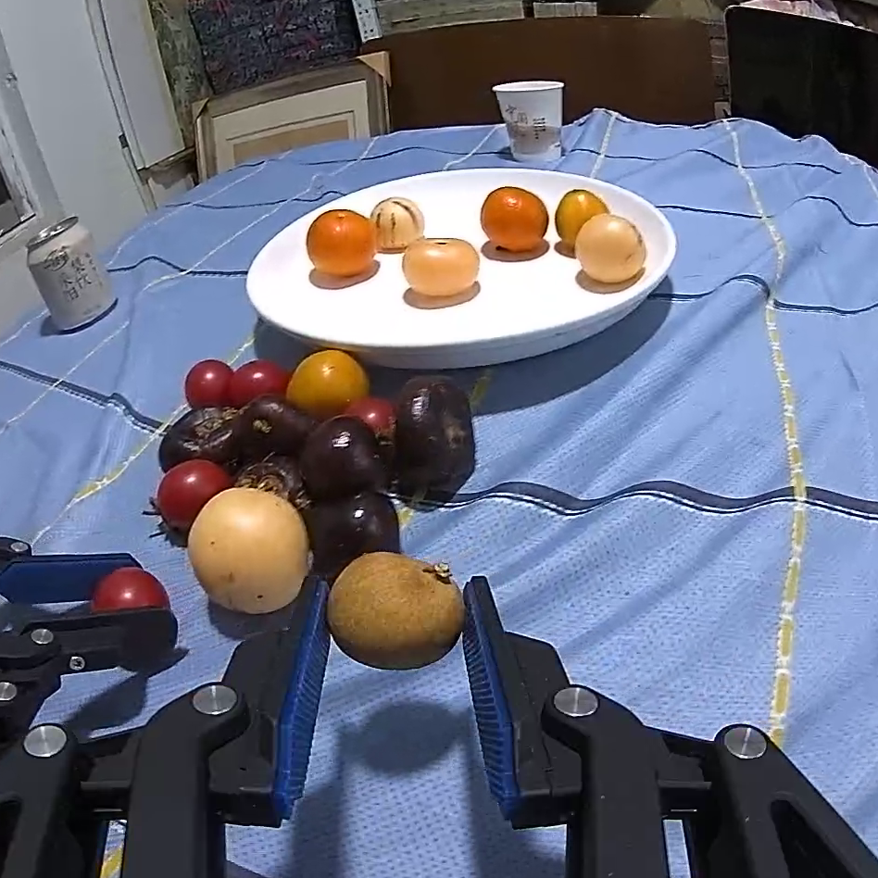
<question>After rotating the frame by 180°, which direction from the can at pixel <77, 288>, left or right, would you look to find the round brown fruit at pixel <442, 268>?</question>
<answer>left</answer>
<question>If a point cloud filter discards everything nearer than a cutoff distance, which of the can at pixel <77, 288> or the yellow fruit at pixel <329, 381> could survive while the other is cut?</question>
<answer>the can</answer>
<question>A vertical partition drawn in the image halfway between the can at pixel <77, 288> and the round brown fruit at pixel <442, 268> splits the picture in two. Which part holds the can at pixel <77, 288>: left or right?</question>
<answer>left</answer>
